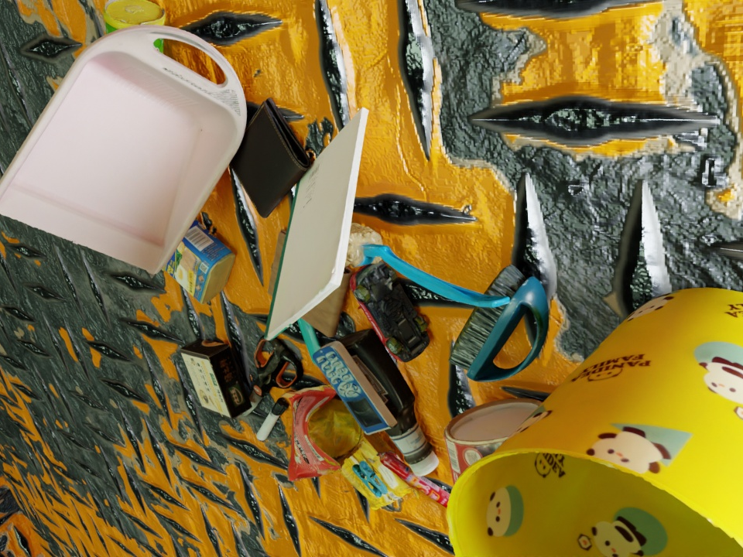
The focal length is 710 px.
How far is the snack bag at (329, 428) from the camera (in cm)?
96.2
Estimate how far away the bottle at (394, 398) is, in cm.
88.2
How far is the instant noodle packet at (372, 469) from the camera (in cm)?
97.0
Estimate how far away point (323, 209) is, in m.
0.711
